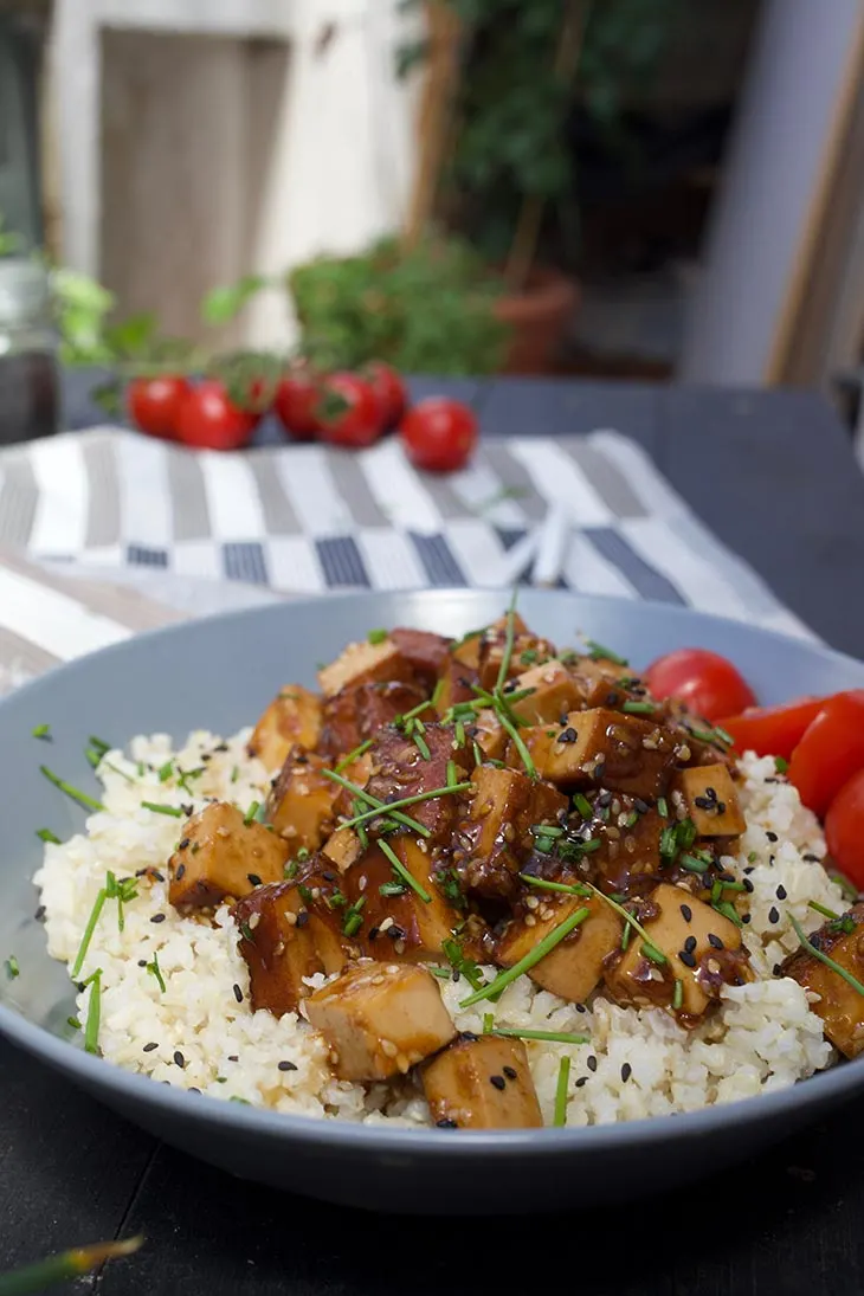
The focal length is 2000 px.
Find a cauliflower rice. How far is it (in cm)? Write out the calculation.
Pixel: (294, 1055)
Endpoints: (49, 939), (819, 1023)
Size in the image = √((819 − 49)² + (1023 − 939)²) = 775 px
True size ≈ 15.7 cm
Distance = focal length × true size / size in the image = 2000 × 15.7 / 775 = 40.5 cm
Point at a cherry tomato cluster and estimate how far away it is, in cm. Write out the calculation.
Pixel: (309, 413)
Endpoints: (127, 400), (475, 424)
Size in the image = √((475 − 127)² + (424 − 400)²) = 349 px
True size ≈ 12.2 cm
Distance = focal length × true size / size in the image = 2000 × 12.2 / 349 = 69.9 cm
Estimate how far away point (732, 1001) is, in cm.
40.2
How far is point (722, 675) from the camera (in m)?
0.485
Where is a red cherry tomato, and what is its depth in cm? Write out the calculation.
Pixel: (700, 682)
Endpoints: (649, 666), (755, 698)
Size in the image = √((755 − 649)² + (698 − 666)²) = 111 px
True size ≈ 2.7 cm
Distance = focal length × true size / size in the image = 2000 × 2.7 / 111 = 48.6 cm
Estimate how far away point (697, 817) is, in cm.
42.5
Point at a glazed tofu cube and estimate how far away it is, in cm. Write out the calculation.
Pixel: (604, 752)
Endpoints: (524, 742), (674, 761)
Size in the image = √((674 − 524)² + (761 − 742)²) = 151 px
True size ≈ 3.2 cm
Distance = focal length × true size / size in the image = 2000 × 3.2 / 151 = 42.4 cm
